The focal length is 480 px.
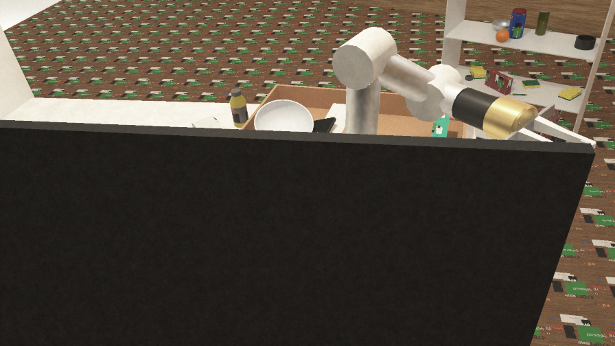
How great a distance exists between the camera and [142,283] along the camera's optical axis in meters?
0.814

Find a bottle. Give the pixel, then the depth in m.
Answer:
(238, 108), 1.446 m

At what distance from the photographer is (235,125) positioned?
1492mm

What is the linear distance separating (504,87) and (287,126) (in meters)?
1.847

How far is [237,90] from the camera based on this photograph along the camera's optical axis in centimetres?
143.8

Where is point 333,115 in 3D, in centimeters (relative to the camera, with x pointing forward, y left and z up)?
(136.2, -7.4, 16.4)

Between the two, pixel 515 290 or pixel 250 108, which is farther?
pixel 250 108

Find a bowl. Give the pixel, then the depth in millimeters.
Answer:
[283,117], 1356 millimeters

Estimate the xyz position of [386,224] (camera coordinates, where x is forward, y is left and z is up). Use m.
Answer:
(0.622, -0.103, -0.068)

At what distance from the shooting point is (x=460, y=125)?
139.4 cm

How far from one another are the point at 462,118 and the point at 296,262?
1.271 feet

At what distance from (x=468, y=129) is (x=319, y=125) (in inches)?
17.23

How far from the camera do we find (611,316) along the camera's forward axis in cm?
187.4

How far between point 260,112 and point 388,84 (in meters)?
0.554

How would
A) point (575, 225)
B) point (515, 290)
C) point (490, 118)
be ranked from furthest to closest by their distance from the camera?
point (575, 225)
point (490, 118)
point (515, 290)

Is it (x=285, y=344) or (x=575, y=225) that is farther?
(x=575, y=225)

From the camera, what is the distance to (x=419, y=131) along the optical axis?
1.384m

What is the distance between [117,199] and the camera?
27.46 inches

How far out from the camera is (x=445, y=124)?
1235 millimetres
